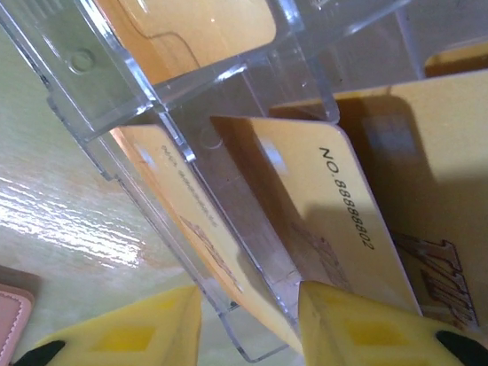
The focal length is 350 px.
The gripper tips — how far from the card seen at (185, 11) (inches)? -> 2.8 inches.
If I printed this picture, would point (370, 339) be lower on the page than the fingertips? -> Yes.
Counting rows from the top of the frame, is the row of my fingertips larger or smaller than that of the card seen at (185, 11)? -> Larger.
